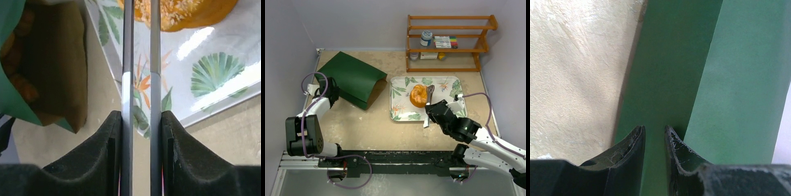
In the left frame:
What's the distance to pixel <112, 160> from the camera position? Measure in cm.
About 10.0 cm.

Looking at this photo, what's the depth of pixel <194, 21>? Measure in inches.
About 9.8 in.

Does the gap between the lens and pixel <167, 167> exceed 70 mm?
Yes.

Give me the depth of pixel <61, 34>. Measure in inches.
About 19.8 in.

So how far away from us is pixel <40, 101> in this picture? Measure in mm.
About 572 mm.

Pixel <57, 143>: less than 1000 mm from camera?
Yes.

